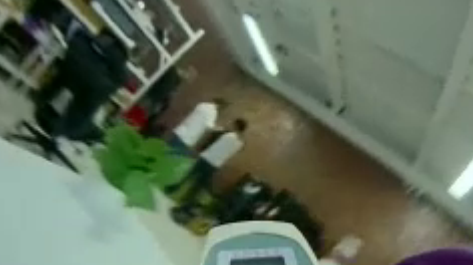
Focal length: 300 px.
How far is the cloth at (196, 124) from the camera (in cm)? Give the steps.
Real size ≈ 68.1 cm
Edges: (181, 141), (213, 105)
Size in pixels = √((213 − 181)² + (141 − 105)²) = 48 px
Distance from the camera = focal length × real size / size in pixels = 300 × 68.1 / 48 = 425.6 cm
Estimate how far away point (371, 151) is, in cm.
436.0
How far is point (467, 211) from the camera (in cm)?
370.1
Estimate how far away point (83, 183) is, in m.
0.641
